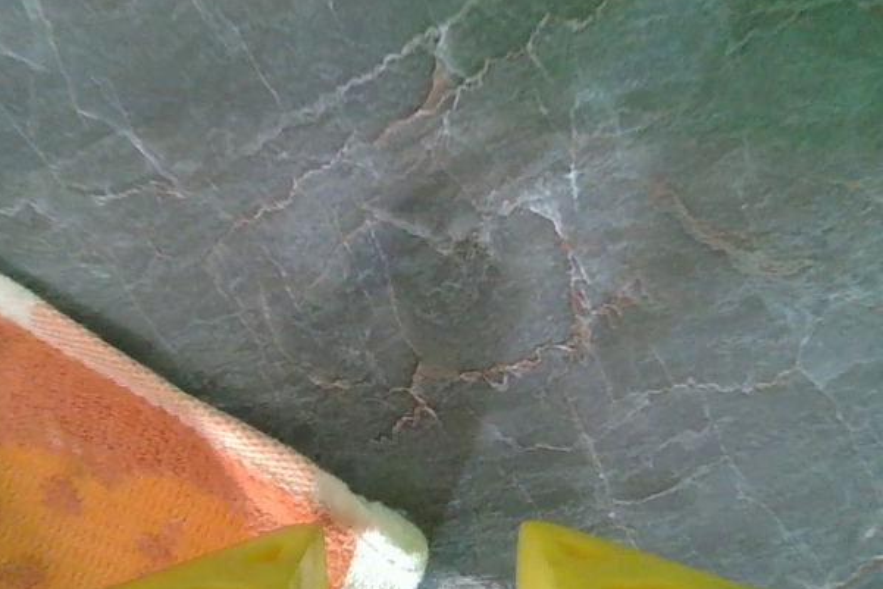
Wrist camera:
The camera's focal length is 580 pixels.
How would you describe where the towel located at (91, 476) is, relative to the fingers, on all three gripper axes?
left 2.3 in, up 0.2 in and forward 0.5 in
